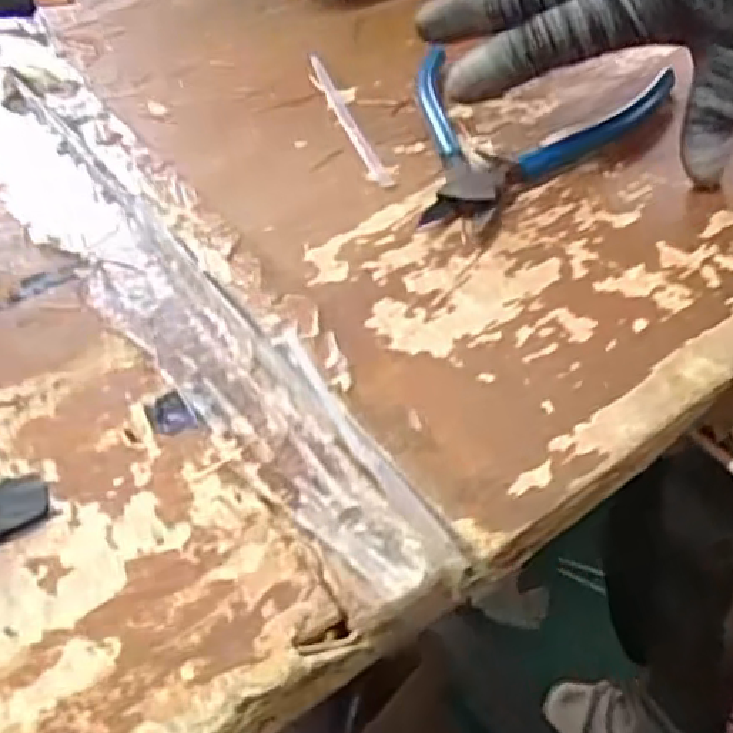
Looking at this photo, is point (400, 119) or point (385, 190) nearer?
point (385, 190)

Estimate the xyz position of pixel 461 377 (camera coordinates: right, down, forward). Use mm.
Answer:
(31, 3, 281)

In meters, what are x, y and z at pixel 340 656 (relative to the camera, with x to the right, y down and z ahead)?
(-0.005, 0.067, 0.214)

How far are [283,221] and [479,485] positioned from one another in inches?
6.32

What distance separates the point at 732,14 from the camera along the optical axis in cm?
30.1

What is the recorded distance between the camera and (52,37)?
1.749 feet

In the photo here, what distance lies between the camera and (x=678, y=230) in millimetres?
318

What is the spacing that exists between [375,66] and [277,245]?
0.15m

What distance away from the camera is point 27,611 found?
0.784 ft

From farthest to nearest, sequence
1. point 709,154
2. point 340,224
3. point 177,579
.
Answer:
point 340,224 > point 709,154 > point 177,579

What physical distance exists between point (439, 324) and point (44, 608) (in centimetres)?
14.0

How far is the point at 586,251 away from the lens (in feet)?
1.04

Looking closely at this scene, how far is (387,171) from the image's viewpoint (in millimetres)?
375

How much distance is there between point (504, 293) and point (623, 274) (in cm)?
4.3

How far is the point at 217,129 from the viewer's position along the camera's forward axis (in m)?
0.43

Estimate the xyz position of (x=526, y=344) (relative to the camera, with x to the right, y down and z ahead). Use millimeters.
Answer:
(53, -8, 287)

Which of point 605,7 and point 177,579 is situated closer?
point 177,579

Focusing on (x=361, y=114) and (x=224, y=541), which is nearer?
(x=224, y=541)

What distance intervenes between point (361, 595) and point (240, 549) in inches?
1.44

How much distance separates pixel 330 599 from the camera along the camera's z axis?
22.2cm

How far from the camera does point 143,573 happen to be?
23.9 cm

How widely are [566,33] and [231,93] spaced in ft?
0.61

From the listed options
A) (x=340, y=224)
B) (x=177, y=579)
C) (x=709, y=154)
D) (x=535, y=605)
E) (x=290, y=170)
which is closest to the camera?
(x=177, y=579)
